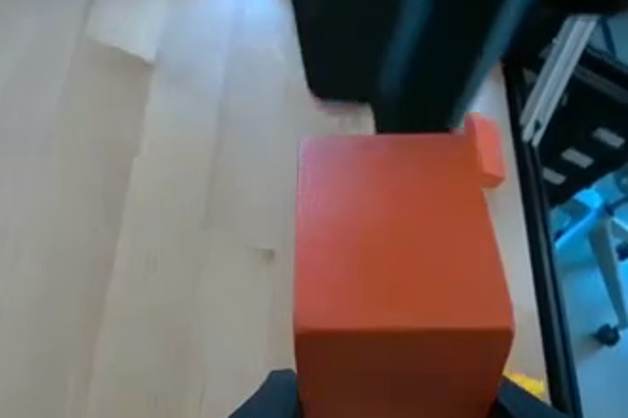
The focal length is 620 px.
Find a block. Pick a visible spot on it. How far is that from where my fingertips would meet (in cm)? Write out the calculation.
Where the fingertips would meet: pixel (390, 400), depth ≈ 11.0 cm
Block: pixel (400, 293), depth ≈ 8.9 cm
Forward = object depth − fingertip depth = 8.9 − 11.0 = -2.1 cm
Right of the fingertips ≈ 0.0 cm
Down from the fingertips ≈ -1.9 cm
Straight-line distance = √(forward² + right² + down²) = √((-2.1)² + 0.0² + (-1.9)²) = 2.8 cm
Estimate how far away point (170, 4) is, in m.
0.43
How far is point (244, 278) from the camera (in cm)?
37.8
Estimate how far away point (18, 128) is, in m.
0.34
